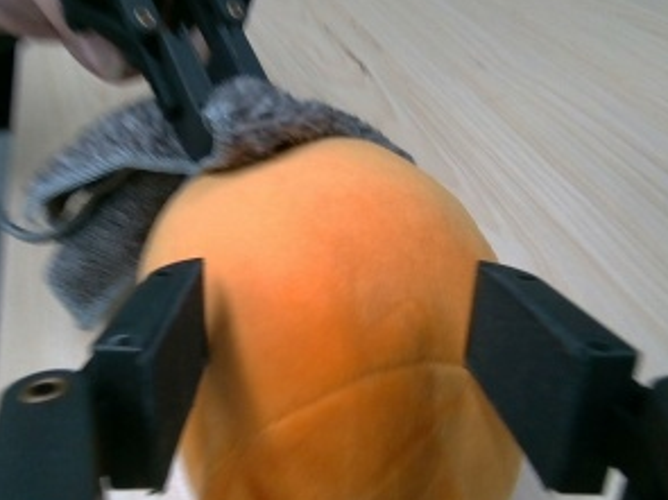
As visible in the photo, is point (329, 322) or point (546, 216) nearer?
point (329, 322)

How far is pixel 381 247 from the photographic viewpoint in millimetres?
129

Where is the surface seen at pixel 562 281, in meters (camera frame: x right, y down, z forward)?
(0.109, 0.015, 0.246)

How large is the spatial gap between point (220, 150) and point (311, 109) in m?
0.032

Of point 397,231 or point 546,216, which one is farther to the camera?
point 546,216

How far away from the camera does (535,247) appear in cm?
26.0

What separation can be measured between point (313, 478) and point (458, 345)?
44 mm

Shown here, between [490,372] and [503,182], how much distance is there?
0.726ft

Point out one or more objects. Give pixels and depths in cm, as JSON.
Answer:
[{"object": "cloth", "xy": [263, 114], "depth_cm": 14.6}]

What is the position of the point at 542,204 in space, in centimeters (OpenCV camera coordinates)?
(11.3, -2.5, 28.1)

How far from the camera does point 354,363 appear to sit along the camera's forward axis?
0.113 m

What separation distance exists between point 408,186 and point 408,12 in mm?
361

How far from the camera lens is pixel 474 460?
0.346ft

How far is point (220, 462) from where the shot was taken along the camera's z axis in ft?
0.361

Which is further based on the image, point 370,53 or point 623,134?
point 370,53

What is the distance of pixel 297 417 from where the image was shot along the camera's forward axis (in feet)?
0.358

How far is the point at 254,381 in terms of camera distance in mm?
101

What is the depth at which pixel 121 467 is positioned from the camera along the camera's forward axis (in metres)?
0.066
